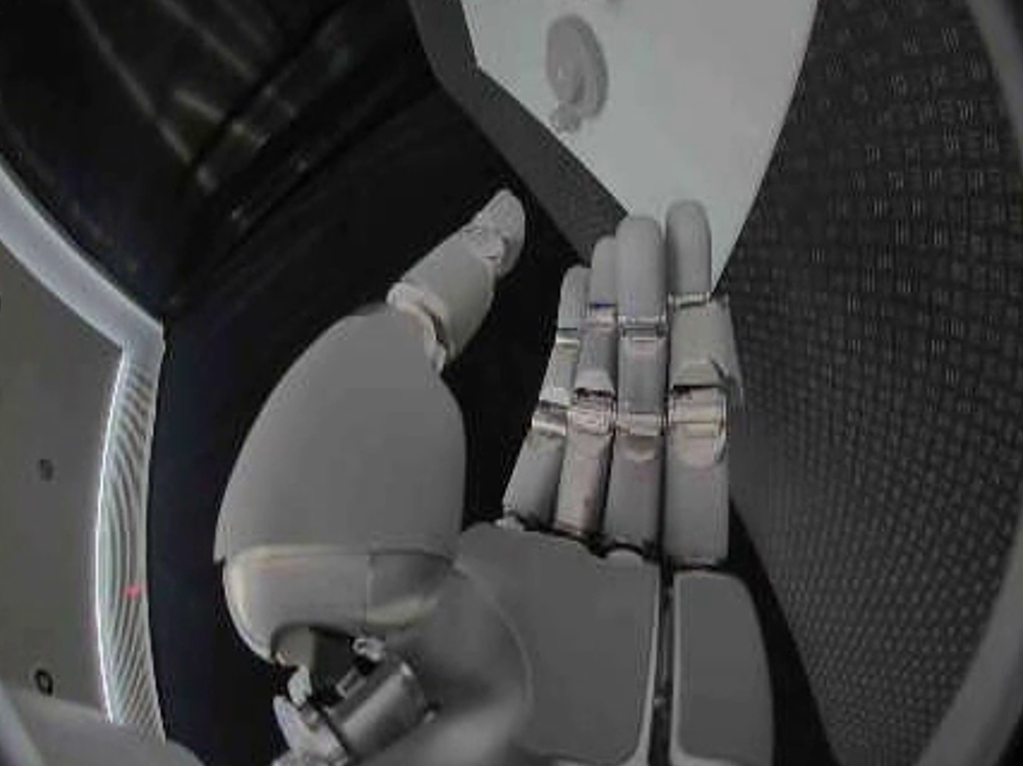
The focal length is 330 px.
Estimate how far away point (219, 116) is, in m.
1.11
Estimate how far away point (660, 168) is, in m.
0.17
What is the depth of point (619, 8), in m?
0.13
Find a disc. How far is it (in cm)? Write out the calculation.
Location: (576, 68)
Endpoints: (577, 17), (577, 116)
Span in pixels = 116 − 17 = 99 px
Real span ≈ 5.2 cm
Distance from the camera = focal length × real span ÷ span in pixels = 330 × 5.2 ÷ 99 = 17.3 cm
